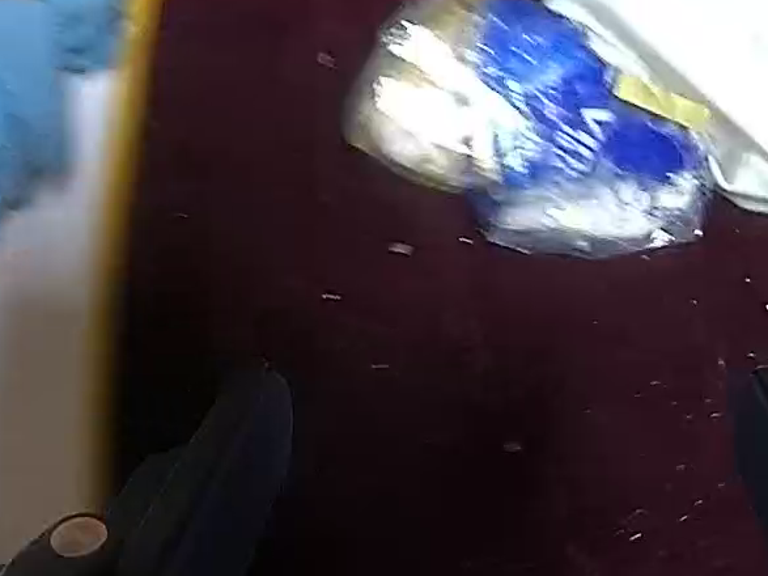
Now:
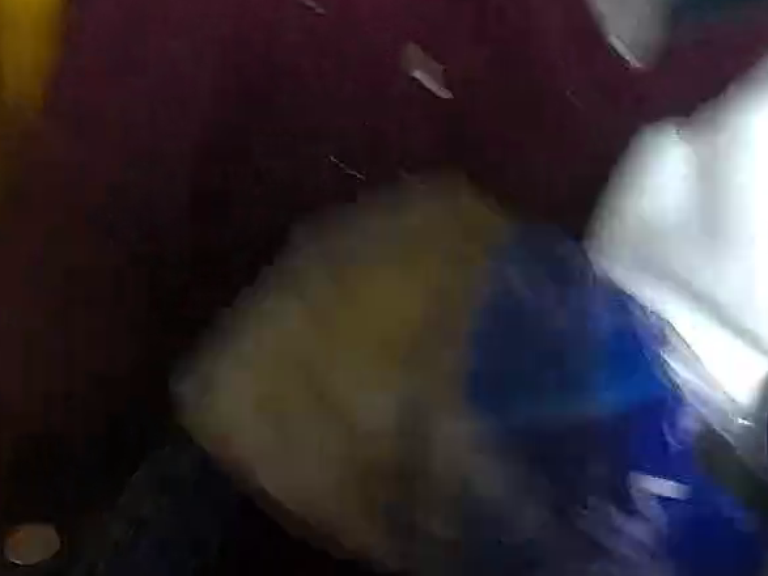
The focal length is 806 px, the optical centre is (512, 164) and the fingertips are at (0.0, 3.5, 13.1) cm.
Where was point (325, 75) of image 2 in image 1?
out of view
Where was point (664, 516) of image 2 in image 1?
[603, 132]
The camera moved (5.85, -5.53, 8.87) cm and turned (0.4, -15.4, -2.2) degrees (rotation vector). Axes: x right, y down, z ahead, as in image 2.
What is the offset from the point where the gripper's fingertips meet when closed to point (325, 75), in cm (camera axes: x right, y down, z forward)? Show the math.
Match in image 1: out of view, so can't triangulate
Depth by eye ≈ 15.1 cm
Right of the camera = (x − centre x) × depth ÷ focal length = (325 − 512) × 15.1 ÷ 806 = -3.5 cm
Down from the camera = (y − centre y) × depth ÷ focal length = (75 − 164) × 15.1 ÷ 806 = -1.7 cm
Offset = (right, down, depth) − fingertips = (-3.5, -1.7, 15.1) − (0.0, 3.5, 13.1) = (-3.5, -5.2, 2.0) cm
Between the fingers? no
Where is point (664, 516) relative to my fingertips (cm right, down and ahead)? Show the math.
Match in image 1: (603, 132)
Lens distortion: too large to triangulate
Depth by eye ≈ 8.9 cm
Right of the camera ≈ 1.8 cm
Down from the camera ≈ 4.2 cm
Offset = (right, down, depth) − fingertips = (1.8, 4.2, 8.9) − (0.0, 3.5, 13.1) = (1.8, 0.7, -4.2) cm
Between the fingers? maybe
